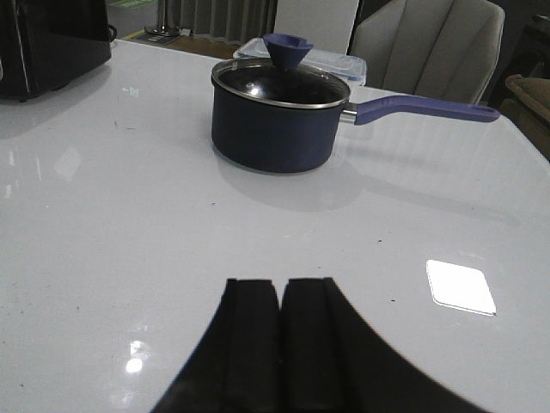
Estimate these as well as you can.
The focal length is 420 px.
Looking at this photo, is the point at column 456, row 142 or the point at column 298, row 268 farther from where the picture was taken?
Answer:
the point at column 456, row 142
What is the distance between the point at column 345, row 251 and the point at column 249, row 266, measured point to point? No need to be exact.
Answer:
~97 mm
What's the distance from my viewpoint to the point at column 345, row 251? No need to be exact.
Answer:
~403 mm
